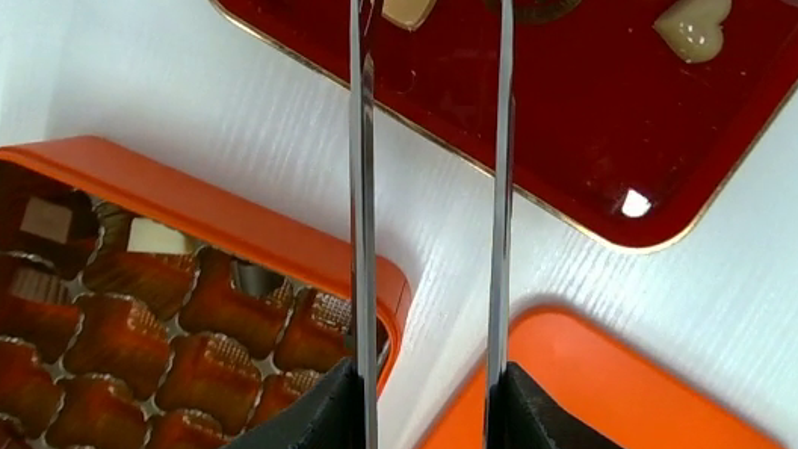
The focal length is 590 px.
Turned upside down by a half turn, would the image show the red tray at pixel [620, 118] in its right half?
no
Of the two sideways gaps around the red tray at pixel [620, 118], is the gap to the left border the smaller one?
no
